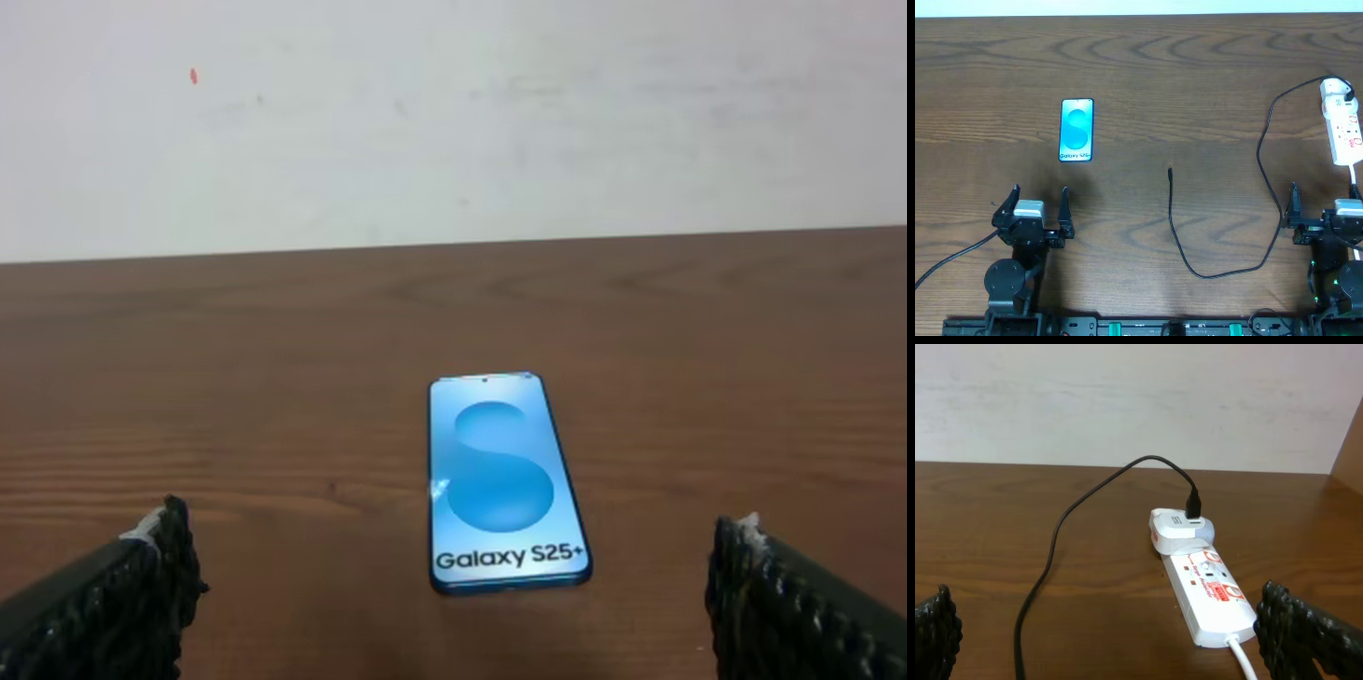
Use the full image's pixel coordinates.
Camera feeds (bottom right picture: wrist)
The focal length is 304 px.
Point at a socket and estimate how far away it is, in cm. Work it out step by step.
Location: (1205, 585)
Endpoints: (1180, 607), (1237, 585)
Size in the image = √((1237 - 1180)² + (607 - 585)²) = 61 px
True size ≈ 6.5 cm
Depth = focal length × true size / size in the image = 304 × 6.5 / 61 = 32.4 cm
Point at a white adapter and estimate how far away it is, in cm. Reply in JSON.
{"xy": [1178, 527], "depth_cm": 33.7}
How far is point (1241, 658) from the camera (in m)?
0.252
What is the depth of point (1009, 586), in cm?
32.8
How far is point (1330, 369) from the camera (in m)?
0.552
